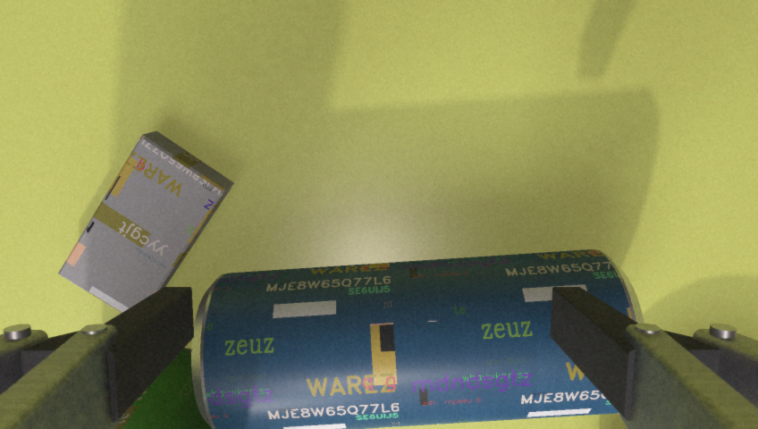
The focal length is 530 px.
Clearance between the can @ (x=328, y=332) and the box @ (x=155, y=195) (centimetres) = 1.6
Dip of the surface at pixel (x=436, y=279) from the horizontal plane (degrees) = 71
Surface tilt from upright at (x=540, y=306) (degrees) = 46
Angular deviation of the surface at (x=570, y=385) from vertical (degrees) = 83
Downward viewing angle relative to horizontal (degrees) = 76
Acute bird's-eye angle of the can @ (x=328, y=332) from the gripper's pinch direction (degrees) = 4
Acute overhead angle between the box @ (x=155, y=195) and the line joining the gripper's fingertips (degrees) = 54
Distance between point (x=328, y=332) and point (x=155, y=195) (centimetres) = 7.7
